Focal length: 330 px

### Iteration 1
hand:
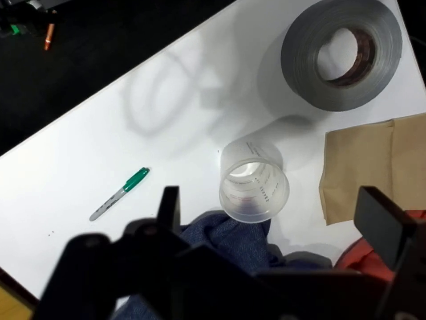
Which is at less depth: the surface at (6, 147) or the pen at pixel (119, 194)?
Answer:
the pen at pixel (119, 194)
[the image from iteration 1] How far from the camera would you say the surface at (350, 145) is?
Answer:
about 0.554 m
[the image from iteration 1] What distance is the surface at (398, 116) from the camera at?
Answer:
about 0.541 m

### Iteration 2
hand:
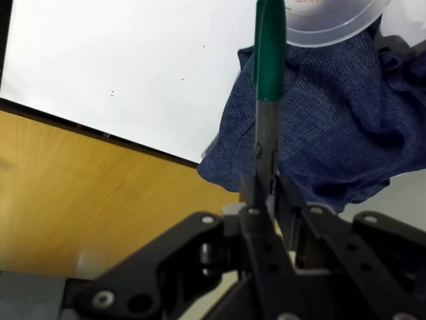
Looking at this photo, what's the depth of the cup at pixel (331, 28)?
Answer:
about 0.286 m
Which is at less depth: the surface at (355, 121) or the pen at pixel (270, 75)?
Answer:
the pen at pixel (270, 75)
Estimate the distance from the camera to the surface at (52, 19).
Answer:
about 0.388 m
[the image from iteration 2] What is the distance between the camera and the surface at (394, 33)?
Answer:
about 0.406 m
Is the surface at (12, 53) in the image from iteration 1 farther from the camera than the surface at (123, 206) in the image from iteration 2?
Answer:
yes
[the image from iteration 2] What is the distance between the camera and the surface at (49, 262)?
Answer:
about 1.809 m
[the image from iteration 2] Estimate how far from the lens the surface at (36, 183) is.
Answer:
about 0.833 m
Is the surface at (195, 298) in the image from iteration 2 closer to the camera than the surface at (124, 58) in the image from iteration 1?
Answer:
yes
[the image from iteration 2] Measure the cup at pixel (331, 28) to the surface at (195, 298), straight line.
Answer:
about 0.260 m
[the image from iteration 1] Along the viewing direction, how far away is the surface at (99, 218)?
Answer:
about 0.559 m
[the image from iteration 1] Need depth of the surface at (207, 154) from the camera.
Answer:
about 0.532 m
